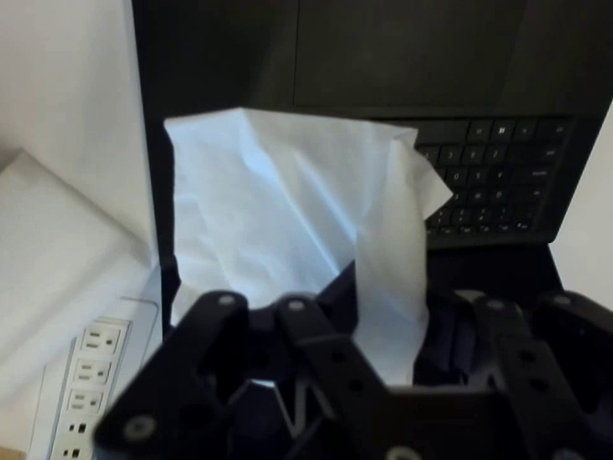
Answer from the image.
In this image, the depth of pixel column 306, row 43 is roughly 0.294 m.
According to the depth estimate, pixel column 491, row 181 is 0.385 m from the camera.
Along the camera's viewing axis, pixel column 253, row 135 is 0.174 m out.
